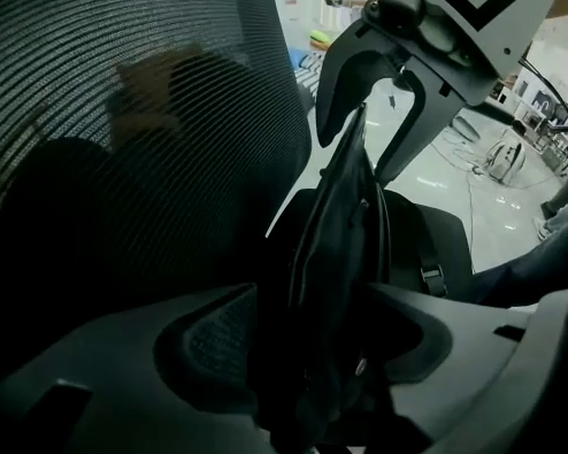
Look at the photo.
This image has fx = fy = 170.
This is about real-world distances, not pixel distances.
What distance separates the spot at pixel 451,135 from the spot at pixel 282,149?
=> The distance separating the spot at pixel 451,135 and the spot at pixel 282,149 is roughly 2462 millimeters.
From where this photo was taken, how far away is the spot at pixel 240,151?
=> The range from the camera to the spot at pixel 240,151 is 160 millimeters.
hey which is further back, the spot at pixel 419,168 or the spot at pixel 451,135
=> Of the spot at pixel 419,168 and the spot at pixel 451,135, the more distant from the viewpoint is the spot at pixel 451,135.
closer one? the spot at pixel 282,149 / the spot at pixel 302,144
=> In the comparison between the spot at pixel 282,149 and the spot at pixel 302,144, the closer to the camera is the spot at pixel 282,149.
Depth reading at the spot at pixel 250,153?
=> From where the picture was taken, the spot at pixel 250,153 is about 172 millimeters away.
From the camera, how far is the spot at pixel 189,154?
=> From the lens, the spot at pixel 189,154 is about 115 millimeters away.
